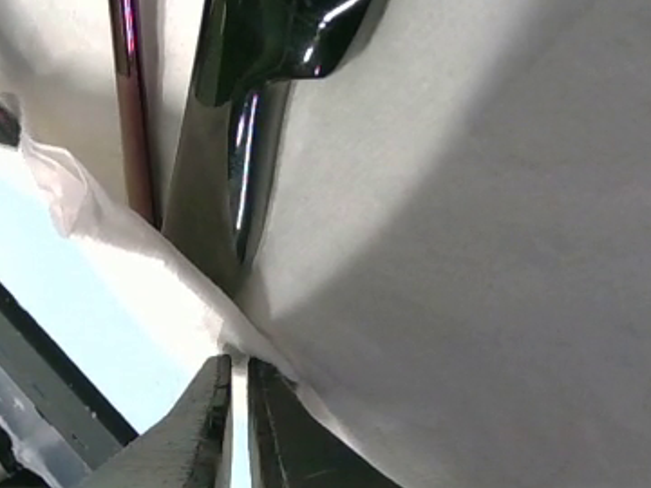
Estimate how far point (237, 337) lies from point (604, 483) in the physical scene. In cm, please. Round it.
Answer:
Around 7 cm.
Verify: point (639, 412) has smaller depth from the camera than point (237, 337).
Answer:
Yes.
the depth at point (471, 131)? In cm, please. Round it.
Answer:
About 7 cm from the camera.
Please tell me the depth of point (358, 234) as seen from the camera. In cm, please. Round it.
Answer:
I'd estimate 10 cm.
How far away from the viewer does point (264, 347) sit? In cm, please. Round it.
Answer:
Looks like 14 cm.
